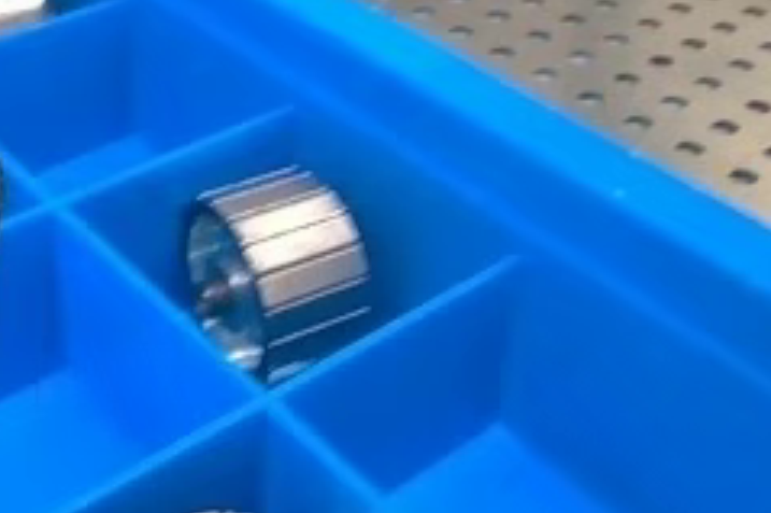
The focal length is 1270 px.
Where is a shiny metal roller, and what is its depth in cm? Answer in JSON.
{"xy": [275, 250], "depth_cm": 21.1}
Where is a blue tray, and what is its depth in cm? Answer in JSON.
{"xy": [620, 459], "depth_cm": 19.4}
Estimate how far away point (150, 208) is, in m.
0.223
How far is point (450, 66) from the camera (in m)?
0.218
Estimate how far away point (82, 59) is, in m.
0.265
